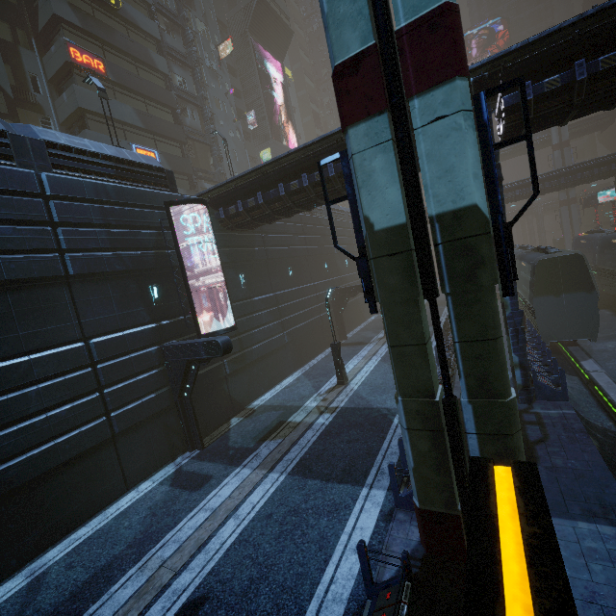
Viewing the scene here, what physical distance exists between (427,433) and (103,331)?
11.7m

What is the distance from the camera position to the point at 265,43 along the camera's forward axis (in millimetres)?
46781

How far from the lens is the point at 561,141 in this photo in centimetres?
4928

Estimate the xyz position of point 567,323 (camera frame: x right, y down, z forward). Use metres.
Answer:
(14.19, 0.87, 16.84)

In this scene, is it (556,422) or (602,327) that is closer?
(556,422)

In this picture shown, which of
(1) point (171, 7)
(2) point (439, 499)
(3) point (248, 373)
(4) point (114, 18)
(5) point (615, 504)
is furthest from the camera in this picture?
(1) point (171, 7)

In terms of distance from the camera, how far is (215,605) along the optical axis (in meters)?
6.67

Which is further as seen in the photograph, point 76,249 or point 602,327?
point 602,327

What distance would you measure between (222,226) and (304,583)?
15.9 meters

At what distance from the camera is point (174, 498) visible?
35.2 ft

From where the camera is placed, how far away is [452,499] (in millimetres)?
6227

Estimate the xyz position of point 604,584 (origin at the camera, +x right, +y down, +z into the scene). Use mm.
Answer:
(5351, 4987, 5551)

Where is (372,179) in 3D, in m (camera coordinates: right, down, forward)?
(1.22, -2.42, 5.80)

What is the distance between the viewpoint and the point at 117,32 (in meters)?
24.4

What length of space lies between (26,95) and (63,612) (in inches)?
1126

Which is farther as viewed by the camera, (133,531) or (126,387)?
(126,387)

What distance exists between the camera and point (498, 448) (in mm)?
5648

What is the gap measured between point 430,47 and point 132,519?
14470 mm

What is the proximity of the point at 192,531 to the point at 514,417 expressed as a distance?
9108 millimetres

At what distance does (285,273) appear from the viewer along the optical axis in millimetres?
23203

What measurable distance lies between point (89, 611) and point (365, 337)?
79.3 feet

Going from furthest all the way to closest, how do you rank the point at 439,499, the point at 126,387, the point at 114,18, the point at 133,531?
the point at 114,18
the point at 126,387
the point at 133,531
the point at 439,499

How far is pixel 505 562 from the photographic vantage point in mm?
1601
